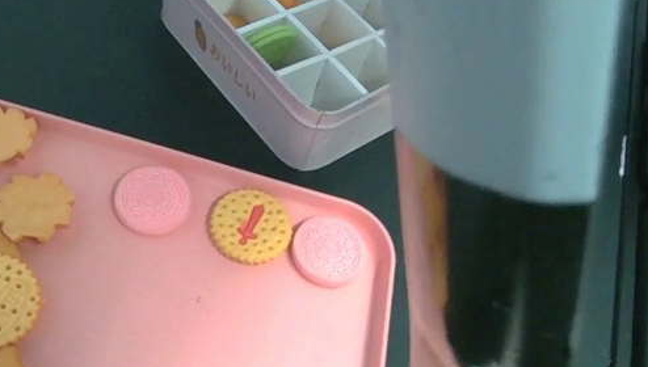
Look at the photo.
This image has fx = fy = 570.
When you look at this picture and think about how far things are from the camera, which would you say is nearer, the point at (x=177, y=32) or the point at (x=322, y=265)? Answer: point at (x=322, y=265)
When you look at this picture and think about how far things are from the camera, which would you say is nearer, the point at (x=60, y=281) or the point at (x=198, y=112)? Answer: point at (x=60, y=281)
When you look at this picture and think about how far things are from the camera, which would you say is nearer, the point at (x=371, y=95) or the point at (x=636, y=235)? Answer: point at (x=371, y=95)
